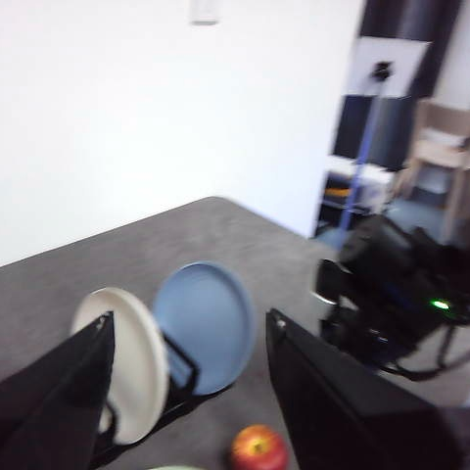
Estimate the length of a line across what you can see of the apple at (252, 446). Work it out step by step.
Real span ≈ 6.9 cm
Edge pixels: (231, 446), (286, 446)
Span in the image = 286 − 231 = 55 px
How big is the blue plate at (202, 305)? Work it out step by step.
Real span ≈ 19.1 cm
Edge pixels: (181, 269), (238, 374)
Span in the image = √((238 − 181)² + (374 − 269)²) = 119 px
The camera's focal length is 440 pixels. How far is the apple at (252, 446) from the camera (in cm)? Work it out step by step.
Depth = focal length × real span / span in the image = 440 × 6.9 / 55 = 55.2 cm
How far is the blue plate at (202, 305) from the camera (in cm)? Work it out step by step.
Depth = focal length × real span / span in the image = 440 × 19.1 / 119 = 70.6 cm
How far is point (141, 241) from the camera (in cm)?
104.7
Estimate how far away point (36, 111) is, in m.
0.84
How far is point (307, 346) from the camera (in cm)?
10.6
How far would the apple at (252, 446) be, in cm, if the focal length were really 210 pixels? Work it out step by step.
Depth = focal length × real span / span in the image = 210 × 6.9 / 55 = 26.3 cm
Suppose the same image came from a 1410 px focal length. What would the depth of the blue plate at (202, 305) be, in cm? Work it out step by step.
Depth = focal length × real span / span in the image = 1410 × 19.1 / 119 = 226.3 cm
